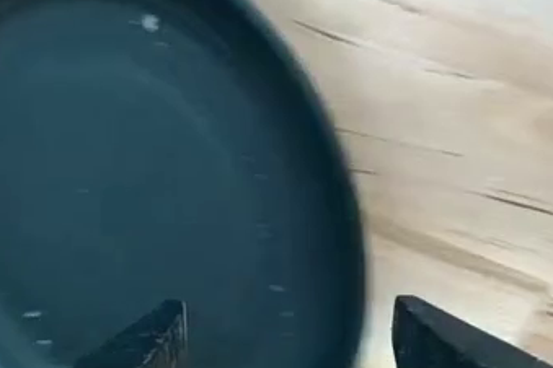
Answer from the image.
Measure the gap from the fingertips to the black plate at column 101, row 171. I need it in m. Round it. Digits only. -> 0.10
